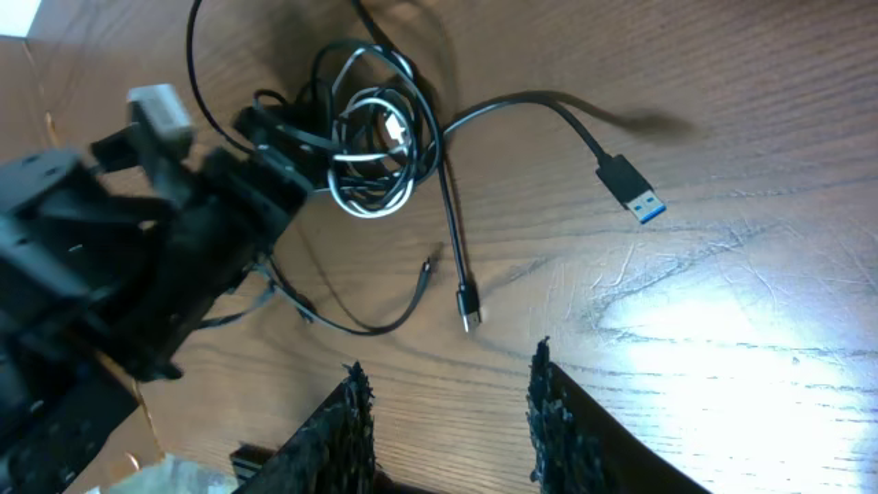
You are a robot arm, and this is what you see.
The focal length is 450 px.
**Measure the black USB plug seen at (629, 187) for me, longest side.**
About 4.3 cm

